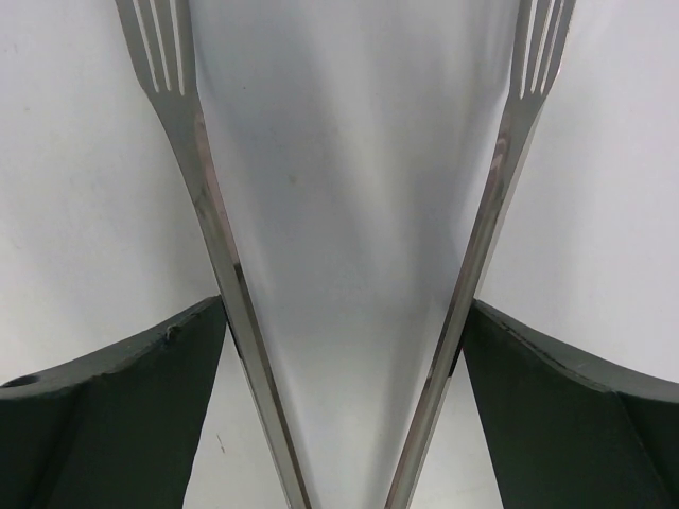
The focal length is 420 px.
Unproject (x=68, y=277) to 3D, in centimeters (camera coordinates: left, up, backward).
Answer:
(9.8, -0.7, -14.7)

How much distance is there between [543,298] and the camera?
5.78 inches

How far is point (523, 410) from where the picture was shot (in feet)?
0.313

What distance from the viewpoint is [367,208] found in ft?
0.454

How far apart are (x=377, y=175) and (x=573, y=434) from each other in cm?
9.0

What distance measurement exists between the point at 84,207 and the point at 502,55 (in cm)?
14.4

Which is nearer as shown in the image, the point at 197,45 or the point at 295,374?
the point at 197,45

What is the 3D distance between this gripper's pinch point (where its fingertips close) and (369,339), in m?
0.017

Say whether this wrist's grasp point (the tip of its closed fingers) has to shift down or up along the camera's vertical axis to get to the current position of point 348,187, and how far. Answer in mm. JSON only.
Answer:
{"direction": "up", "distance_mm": 40}

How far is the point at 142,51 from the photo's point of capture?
12.4 centimetres

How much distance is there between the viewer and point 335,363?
0.508 feet

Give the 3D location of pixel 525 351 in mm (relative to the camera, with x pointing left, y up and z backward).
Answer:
(-42, -22, -95)

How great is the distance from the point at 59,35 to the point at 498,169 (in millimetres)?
142

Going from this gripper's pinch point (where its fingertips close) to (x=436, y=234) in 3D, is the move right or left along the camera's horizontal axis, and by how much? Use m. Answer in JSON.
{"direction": "right", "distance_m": 0.032}

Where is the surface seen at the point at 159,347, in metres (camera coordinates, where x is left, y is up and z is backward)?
(0.043, -0.021, -0.097)

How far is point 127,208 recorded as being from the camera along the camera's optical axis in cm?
13.9

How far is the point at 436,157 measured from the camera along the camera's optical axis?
0.438 ft

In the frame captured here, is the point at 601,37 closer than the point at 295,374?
Yes

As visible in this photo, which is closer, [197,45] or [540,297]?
[197,45]

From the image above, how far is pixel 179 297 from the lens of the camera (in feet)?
0.486

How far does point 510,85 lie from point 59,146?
0.145m

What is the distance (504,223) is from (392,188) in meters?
0.040

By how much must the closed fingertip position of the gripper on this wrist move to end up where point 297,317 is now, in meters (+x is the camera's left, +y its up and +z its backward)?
(0.016, -0.005, 0.000)

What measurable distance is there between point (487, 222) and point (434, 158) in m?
0.028

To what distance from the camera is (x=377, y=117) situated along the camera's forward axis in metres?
0.130
